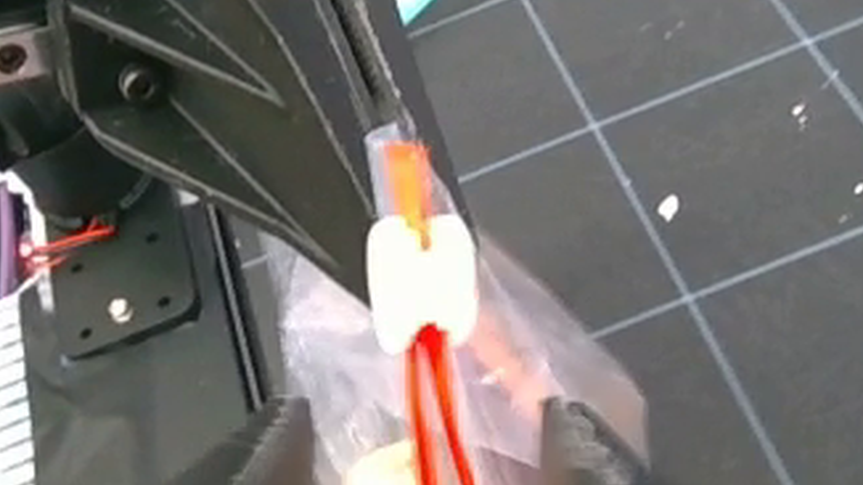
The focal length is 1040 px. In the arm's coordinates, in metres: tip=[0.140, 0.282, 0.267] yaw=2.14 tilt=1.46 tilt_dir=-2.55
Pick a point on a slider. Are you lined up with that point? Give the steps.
Slider: pixel (432, 290)
Spot straight below the gripper: (421, 423)
Error right in the picture ≈ 0.005 m
Error up in the picture ≈ 0.012 m
Picture right, in the arm's axes = (cos(yaw), sin(yaw)) = (cos(2.14), sin(2.14)) = (-0.539, 0.842)
Picture up, in the arm's axes = (-sin(yaw), cos(yaw)) = (-0.842, -0.539)
Move = error right * picture right + error up * picture up = 0.005 * (-0.539, 0.842) + 0.012 * (-0.842, -0.539) = (-0.013, -0.002) m
Target = tip + move = (0.140, 0.282) + (-0.013, -0.002) = (0.127, 0.280) m
Distance to move = sqrt((-0.013)^2 + (-0.002)^2) = 0.013 m
Lined up (within 0.02 m)? 0.013 < 0.02, so yes
